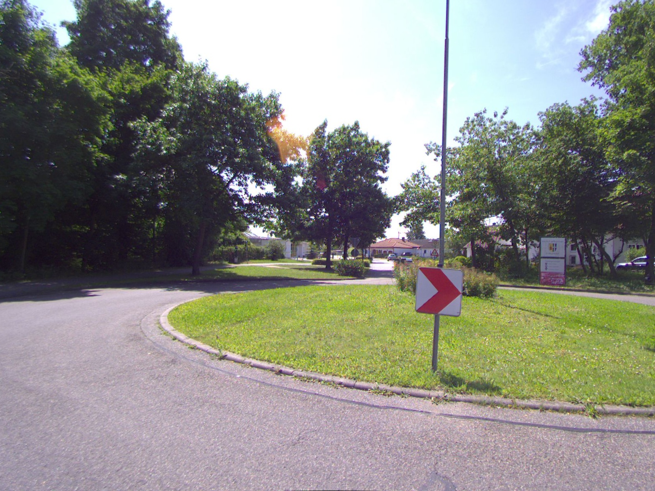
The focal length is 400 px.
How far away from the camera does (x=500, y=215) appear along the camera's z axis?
30.7 meters

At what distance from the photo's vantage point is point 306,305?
8.69m

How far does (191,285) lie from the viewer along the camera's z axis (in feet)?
50.2

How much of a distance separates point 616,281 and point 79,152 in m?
25.3

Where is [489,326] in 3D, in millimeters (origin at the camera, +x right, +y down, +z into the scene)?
(2778, 1338, 6842)

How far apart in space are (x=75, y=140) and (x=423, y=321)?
17.9 metres

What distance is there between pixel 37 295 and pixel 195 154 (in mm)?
7944

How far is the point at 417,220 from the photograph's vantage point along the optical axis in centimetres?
3847

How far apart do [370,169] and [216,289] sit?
23.9m

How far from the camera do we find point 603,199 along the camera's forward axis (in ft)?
74.9

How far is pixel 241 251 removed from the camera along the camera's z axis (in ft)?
160

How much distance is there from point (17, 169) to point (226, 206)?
26.6 ft

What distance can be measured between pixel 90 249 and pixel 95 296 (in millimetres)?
11271

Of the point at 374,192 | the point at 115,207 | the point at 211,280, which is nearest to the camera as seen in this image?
the point at 211,280

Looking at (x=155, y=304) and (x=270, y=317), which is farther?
(x=155, y=304)

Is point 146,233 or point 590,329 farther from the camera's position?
point 146,233

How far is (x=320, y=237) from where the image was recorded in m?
41.7

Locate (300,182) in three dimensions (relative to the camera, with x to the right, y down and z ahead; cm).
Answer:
(-247, -552, 3666)

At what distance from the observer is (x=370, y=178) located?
3919 cm

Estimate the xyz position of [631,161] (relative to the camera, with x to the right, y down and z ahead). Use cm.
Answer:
(1361, -360, 1781)

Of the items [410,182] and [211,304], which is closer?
[211,304]

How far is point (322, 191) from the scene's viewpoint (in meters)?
33.6

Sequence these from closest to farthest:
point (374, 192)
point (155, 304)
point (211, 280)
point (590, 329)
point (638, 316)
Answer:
1. point (590, 329)
2. point (638, 316)
3. point (155, 304)
4. point (211, 280)
5. point (374, 192)
